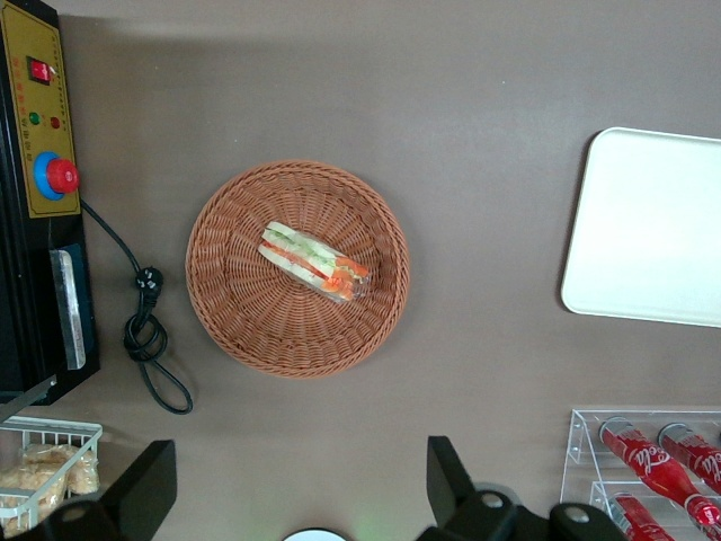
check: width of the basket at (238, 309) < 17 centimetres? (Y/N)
N
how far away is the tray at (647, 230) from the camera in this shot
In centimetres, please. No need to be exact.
63
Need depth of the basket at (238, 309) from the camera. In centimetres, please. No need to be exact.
61
